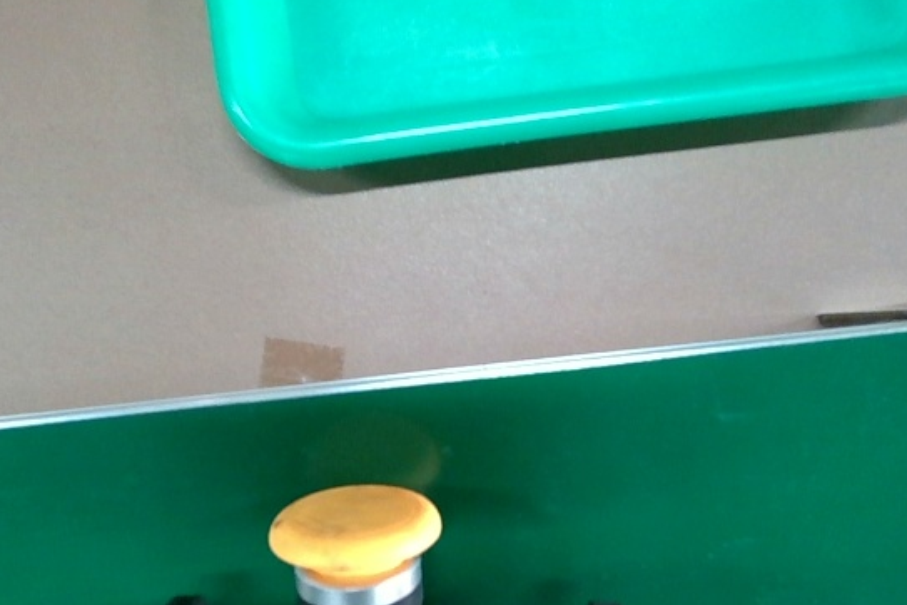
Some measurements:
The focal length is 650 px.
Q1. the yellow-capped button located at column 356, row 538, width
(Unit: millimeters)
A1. 38 mm

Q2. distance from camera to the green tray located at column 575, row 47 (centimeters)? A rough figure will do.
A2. 22 cm

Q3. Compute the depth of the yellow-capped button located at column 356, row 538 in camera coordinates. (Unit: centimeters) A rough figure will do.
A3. 14 cm

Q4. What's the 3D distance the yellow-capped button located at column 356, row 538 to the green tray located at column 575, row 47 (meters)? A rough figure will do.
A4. 0.18 m

